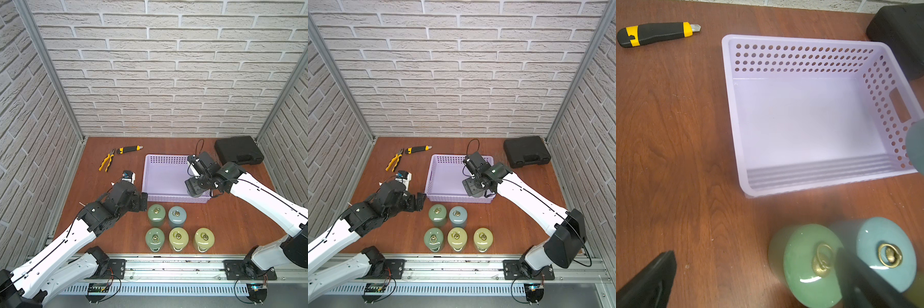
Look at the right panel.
The gap between the jaw tips and the lavender basket seen at 808,119 is about 12.2 inches.
Relative to where the gripper currently aims, the green canister seen at 809,263 lies 2.2 inches to the right and 3.6 inches down.
The approach-axis offset between the TCP and the green canister seen at 809,263 is 2.2 inches.
